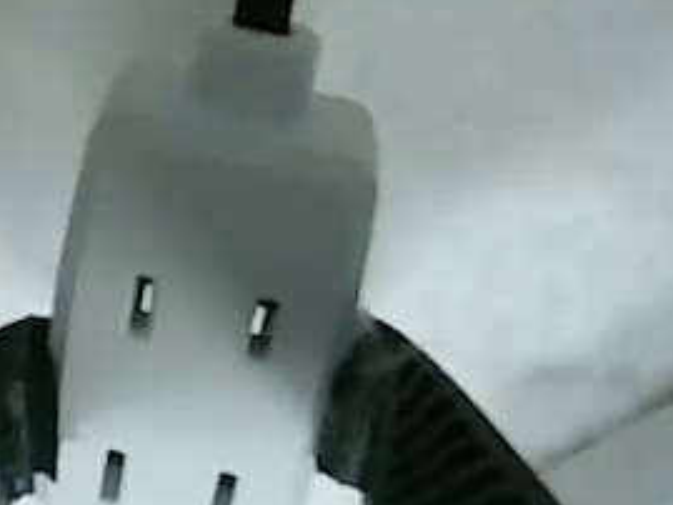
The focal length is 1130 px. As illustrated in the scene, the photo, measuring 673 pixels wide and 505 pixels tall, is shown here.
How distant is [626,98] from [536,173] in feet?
0.055

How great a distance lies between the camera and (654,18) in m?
0.169

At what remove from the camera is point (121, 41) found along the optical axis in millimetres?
147

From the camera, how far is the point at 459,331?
0.185 meters

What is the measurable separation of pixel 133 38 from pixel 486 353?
7.9cm

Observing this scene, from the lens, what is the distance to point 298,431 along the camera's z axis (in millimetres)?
126

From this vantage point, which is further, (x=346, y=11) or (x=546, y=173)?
(x=546, y=173)

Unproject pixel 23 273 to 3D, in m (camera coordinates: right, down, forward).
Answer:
(-0.044, 0.003, 0.157)

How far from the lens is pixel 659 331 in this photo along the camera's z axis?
19.5 cm

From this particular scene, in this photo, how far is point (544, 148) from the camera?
0.173 meters

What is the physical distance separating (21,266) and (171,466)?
45 mm

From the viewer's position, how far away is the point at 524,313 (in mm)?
186

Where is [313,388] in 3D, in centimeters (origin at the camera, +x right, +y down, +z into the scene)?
(-0.3, 1.5, 12.5)

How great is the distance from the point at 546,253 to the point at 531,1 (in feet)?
0.134

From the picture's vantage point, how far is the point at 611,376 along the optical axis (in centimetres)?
19.8
